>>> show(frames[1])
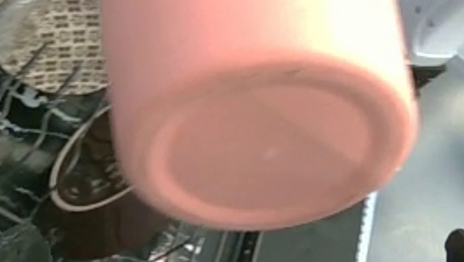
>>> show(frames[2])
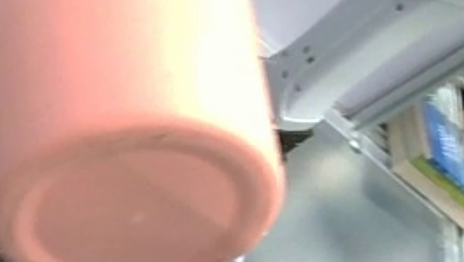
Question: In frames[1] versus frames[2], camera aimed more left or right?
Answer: left

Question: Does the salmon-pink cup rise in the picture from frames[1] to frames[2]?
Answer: no

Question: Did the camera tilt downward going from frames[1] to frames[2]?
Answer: no

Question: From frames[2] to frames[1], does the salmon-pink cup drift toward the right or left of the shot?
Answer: right

